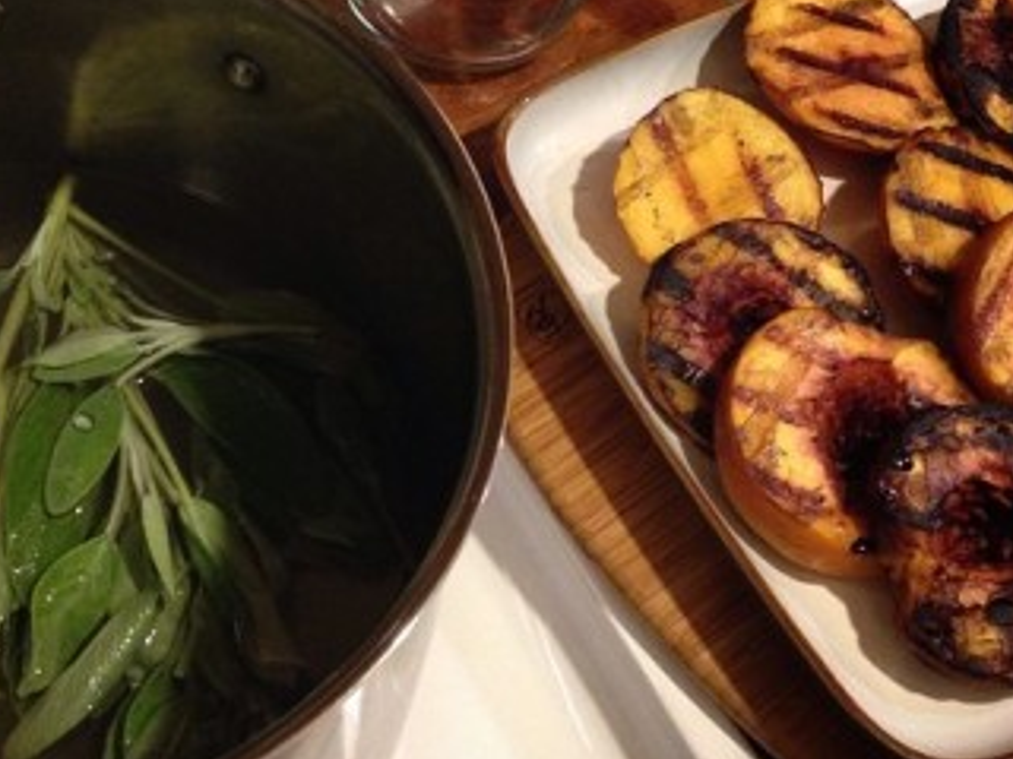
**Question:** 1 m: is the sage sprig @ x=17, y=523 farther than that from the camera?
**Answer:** No

